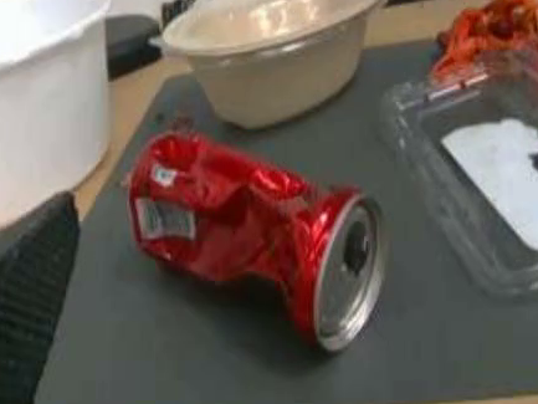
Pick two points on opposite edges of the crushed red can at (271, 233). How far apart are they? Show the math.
Physical size ~ 13.4 cm
Edges: (135, 159), (381, 293)
Apparent size = sqrt((381 - 135)**2 + (293 - 159)**2) = 280 px
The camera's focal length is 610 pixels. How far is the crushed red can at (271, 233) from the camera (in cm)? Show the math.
Distance = focal length * physical size / apparent size = 610 * 13.4 / 280 = 29.2 cm
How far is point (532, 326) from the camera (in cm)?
25.0
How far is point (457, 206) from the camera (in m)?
0.327
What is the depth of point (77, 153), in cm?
43.2
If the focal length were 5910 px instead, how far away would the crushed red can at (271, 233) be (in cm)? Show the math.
Distance = focal length * physical size / apparent size = 5910 * 13.4 / 280 = 282.8 cm
